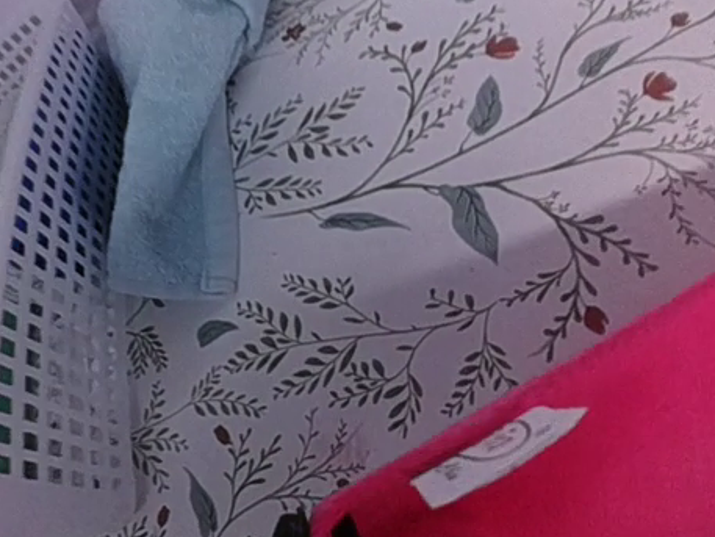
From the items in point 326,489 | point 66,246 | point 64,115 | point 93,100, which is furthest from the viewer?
point 93,100

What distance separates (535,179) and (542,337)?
62 millimetres

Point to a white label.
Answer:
(495, 454)

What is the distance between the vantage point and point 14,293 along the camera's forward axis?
16.9 cm

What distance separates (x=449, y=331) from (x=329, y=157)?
102 mm

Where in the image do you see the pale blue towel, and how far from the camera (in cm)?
(182, 85), 23.4 cm

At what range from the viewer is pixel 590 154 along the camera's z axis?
192 millimetres

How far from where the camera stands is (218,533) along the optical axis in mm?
198

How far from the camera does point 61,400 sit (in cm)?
18.0

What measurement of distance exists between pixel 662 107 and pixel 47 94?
273 millimetres

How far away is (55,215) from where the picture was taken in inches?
8.11

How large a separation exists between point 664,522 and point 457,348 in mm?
95

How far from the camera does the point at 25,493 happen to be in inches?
5.73

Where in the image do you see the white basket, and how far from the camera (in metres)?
(55, 415), 0.174 metres

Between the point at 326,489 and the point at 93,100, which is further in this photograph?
the point at 93,100

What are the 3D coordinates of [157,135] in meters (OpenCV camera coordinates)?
(-0.092, -0.062, 0.229)

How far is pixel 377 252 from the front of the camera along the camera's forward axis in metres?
0.216

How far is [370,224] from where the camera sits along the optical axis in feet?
0.728

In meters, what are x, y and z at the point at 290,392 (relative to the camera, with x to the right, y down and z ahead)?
(-0.027, 0.050, 0.209)

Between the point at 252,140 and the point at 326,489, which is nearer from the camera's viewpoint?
the point at 326,489
